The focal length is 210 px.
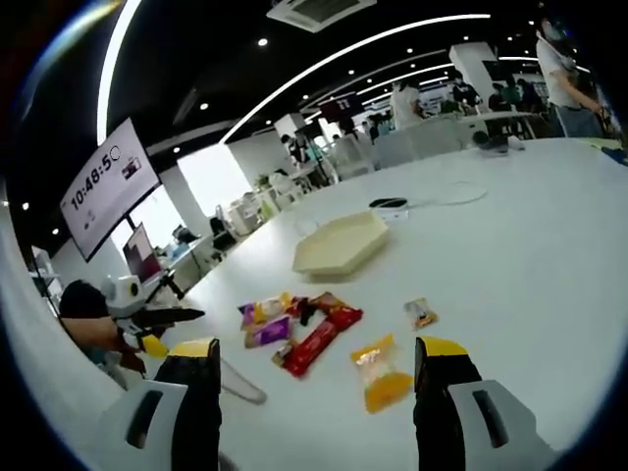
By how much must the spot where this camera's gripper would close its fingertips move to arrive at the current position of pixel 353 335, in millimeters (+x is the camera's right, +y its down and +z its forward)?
(33, 59, 110)

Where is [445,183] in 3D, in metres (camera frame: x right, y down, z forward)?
(0.366, -0.172, 0.495)

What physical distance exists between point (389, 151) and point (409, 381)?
1073 mm

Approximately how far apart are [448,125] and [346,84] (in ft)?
16.951

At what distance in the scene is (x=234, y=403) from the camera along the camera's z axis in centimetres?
19.7

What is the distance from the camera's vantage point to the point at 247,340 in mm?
297

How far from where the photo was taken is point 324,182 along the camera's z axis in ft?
13.516

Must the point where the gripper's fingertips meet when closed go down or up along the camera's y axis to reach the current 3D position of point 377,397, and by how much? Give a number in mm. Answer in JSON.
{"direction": "down", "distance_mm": 85}

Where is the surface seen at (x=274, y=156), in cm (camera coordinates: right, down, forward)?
(-129.9, -256.3, 566.9)

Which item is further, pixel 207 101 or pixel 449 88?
pixel 449 88

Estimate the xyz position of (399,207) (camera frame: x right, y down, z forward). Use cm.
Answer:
(20.3, -8.8, 48.3)

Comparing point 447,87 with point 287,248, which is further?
point 447,87

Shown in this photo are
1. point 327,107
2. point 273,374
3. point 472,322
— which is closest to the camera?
point 472,322

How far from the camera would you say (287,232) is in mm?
750

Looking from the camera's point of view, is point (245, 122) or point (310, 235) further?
point (245, 122)

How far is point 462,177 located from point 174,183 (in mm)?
5150

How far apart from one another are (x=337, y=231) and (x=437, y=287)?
1.023ft

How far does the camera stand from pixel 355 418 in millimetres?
140

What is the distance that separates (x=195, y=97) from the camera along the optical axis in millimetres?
2480

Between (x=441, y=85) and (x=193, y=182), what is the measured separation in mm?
6730

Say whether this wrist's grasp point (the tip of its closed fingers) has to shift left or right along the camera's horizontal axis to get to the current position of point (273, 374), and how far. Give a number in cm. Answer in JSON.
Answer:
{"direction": "left", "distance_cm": 7.0}

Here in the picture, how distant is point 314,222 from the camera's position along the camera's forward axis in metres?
0.703

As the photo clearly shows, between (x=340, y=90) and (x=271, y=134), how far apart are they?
2482mm

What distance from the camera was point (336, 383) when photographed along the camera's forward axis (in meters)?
0.186

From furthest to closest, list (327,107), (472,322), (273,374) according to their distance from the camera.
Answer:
1. (327,107)
2. (273,374)
3. (472,322)

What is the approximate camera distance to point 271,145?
5642 mm

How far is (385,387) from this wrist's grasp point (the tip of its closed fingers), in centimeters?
8.9
